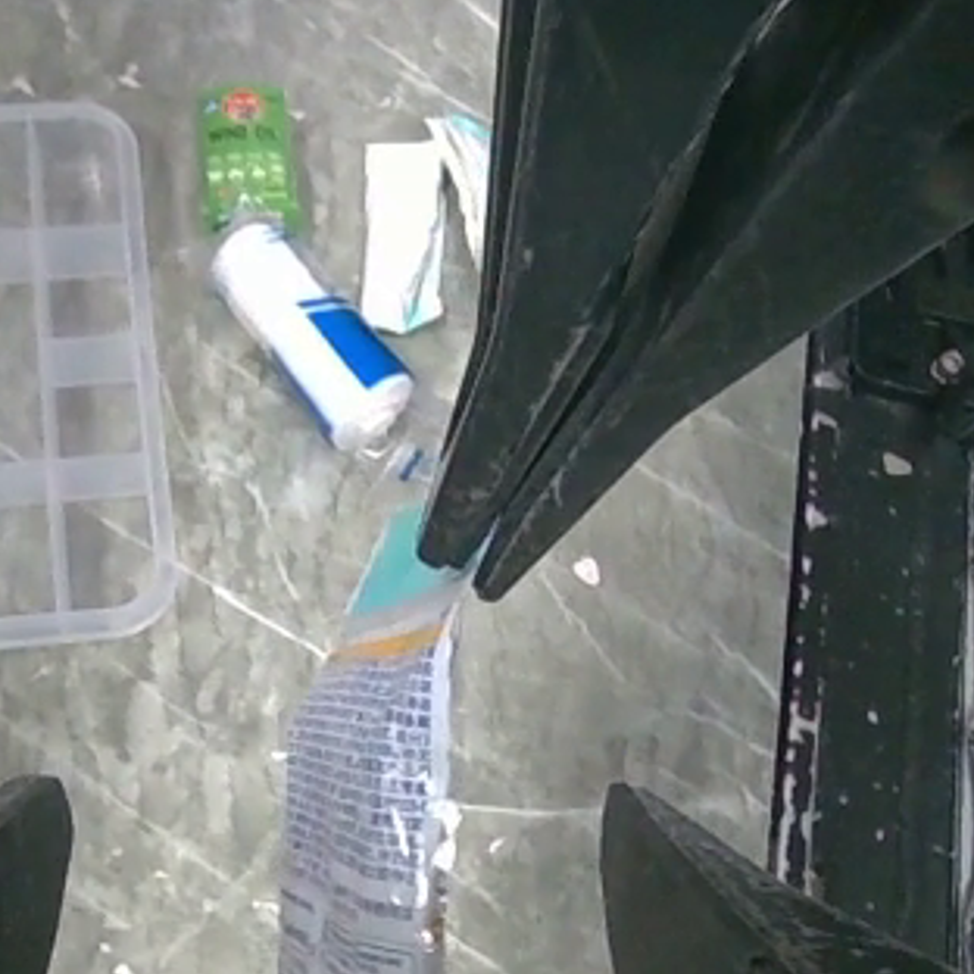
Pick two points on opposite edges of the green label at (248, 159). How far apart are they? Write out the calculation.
Physical span: about 3.3 cm
Edge pixels: (204, 162), (295, 157)
Span in pixels = sqrt((295 - 204)^2 + (162 - 157)^2) = 91 px
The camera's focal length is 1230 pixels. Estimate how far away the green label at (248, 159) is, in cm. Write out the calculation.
Distance = focal length * physical span / span in pixels = 1230 * 3.3 / 91 = 44.6 cm
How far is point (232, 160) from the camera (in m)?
0.441
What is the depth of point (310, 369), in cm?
41.1
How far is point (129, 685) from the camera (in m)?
0.393
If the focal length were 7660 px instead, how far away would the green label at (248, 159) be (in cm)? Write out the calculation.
Distance = focal length * physical span / span in pixels = 7660 * 3.3 / 91 = 277.8 cm
